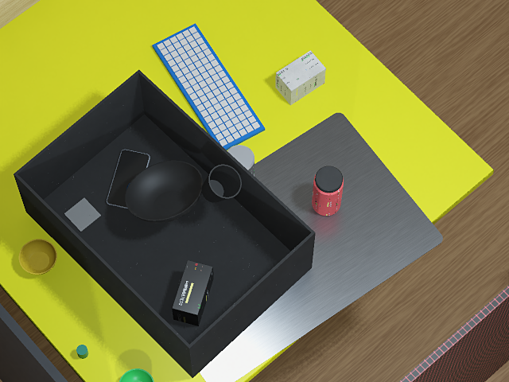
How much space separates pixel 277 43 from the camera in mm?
3940

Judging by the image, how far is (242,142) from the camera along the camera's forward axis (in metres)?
3.816

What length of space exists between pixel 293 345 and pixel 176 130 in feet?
3.111

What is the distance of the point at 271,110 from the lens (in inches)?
151.92

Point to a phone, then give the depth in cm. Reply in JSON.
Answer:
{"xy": [125, 175], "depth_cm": 376.7}

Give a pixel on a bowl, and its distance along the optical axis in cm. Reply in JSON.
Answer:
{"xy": [37, 256], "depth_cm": 368.5}

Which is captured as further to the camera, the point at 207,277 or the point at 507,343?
the point at 507,343

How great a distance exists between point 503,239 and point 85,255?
5.005ft

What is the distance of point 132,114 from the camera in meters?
3.791

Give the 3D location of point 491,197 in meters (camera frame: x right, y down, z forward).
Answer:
(0.721, 0.021, 4.599)

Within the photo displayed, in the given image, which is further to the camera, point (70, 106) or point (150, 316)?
point (70, 106)

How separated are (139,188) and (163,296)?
0.272 m

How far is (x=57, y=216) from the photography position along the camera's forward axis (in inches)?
137.50

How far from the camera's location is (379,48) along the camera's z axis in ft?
15.795

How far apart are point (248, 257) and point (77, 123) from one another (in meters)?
0.527

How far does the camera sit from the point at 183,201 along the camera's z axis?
11.993 feet

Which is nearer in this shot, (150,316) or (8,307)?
(150,316)

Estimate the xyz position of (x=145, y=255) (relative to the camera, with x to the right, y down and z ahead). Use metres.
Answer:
(-0.267, 0.156, 3.687)

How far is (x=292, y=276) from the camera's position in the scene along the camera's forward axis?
359.5 cm
